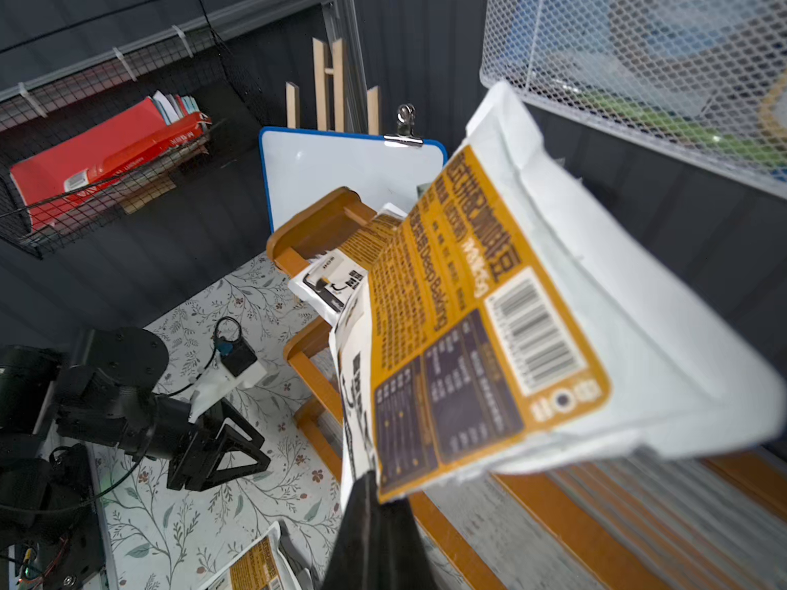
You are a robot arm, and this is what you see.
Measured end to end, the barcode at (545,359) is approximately 0.9 inches.
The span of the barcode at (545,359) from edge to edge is 0.5 inches.
